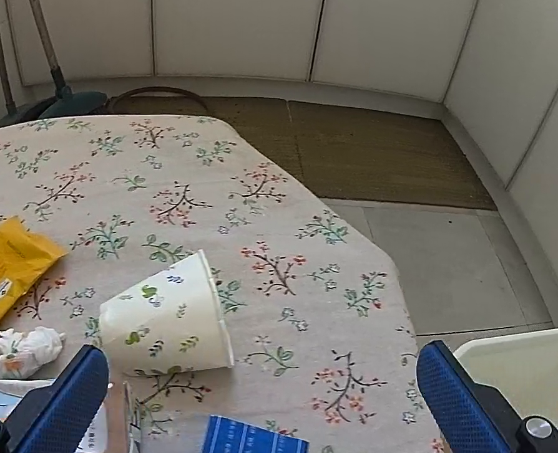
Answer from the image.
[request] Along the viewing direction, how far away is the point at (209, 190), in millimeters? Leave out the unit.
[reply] 365
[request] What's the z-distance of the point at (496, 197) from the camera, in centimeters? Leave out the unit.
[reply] 83.6
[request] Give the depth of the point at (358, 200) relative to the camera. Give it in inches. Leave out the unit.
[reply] 30.9
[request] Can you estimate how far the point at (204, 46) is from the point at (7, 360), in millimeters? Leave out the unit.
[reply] 853
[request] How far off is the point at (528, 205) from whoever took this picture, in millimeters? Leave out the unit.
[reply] 679
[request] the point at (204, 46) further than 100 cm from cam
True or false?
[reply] false
